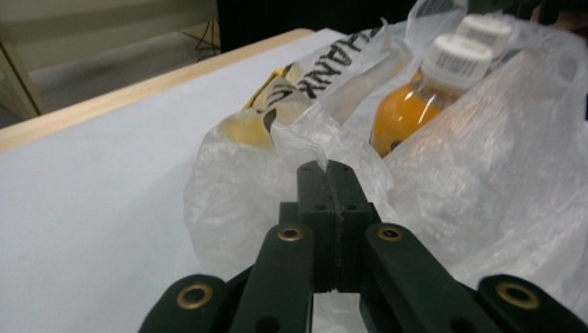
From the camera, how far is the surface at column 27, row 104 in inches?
48.6
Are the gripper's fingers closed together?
Yes, the gripper's fingers are closed together.
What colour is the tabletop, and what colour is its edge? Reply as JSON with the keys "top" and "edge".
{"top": "white", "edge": "light brown"}
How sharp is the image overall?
Slightly blurry and grainy
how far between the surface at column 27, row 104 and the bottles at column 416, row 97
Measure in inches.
62.9
